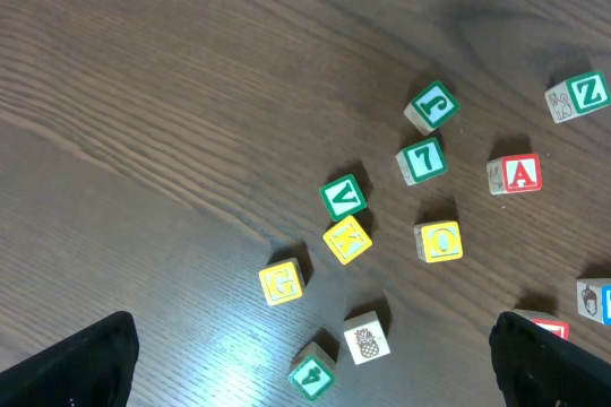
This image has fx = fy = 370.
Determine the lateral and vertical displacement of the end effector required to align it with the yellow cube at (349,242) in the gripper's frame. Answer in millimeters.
32 mm right, 88 mm down
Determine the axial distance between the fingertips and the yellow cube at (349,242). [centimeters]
18.4 cm
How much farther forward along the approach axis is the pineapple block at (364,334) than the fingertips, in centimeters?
14.9 cm
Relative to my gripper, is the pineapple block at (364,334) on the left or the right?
Right
